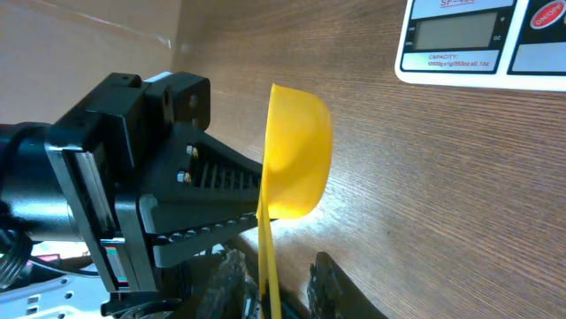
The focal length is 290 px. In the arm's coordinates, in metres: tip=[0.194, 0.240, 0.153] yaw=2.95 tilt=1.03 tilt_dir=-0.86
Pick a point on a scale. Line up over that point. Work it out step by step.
Scale: at (484, 43)
Going straight down, the gripper lands at: (472, 231)
Error right in the image ≈ 0.022 m
Error up in the image ≈ 0.119 m
Image right, in the arm's axes = (cos(yaw), sin(yaw)) = (cos(2.95), sin(2.95)) = (-0.982, 0.190)
Image up, in the arm's axes = (-sin(yaw), cos(yaw)) = (-0.190, -0.982)
Move = error right × image right + error up × image up = 0.022 × (-0.982, 0.190) + 0.119 × (-0.190, -0.982) = (-0.044, -0.113) m
Target = tip + move = (0.194, 0.240) + (-0.044, -0.113) = (0.150, 0.127) m
Distance to move = √((-0.044)² + (-0.113)²) = 0.121 m
Already lined up (within 0.02 m)? 0.121 ≥ 0.02, so no
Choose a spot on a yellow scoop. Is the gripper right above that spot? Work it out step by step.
Yellow scoop: at (297, 153)
Going straight down, the gripper lands at: (472, 231)
Error right in the image ≈ -0.013 m
Error up in the image ≈ 0.040 m
Image right, in the arm's axes = (cos(yaw), sin(yaw)) = (cos(2.95), sin(2.95)) = (-0.982, 0.190)
Image up, in the arm's axes = (-sin(yaw), cos(yaw)) = (-0.190, -0.982)
Move = error right × image right + error up × image up = -0.013 × (-0.982, 0.190) + 0.040 × (-0.190, -0.982) = (0.005, -0.042) m
Target = tip + move = (0.194, 0.240) + (0.005, -0.042) = (0.199, 0.198) m
Distance to move = √(0.005² + (-0.042)²) = 0.042 m
Lined up (within 0.02 m)? 0.042 ≥ 0.02, so no
